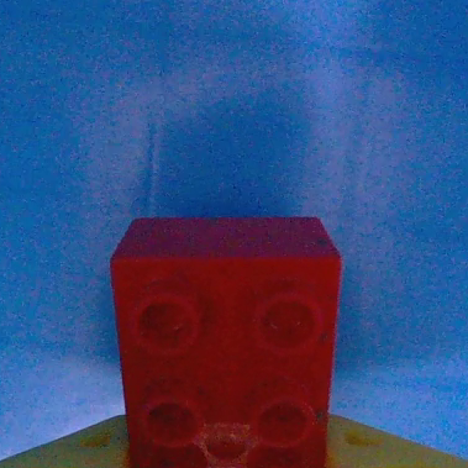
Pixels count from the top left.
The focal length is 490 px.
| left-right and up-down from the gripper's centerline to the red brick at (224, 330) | 0.1 cm to the left; 3.4 cm up |
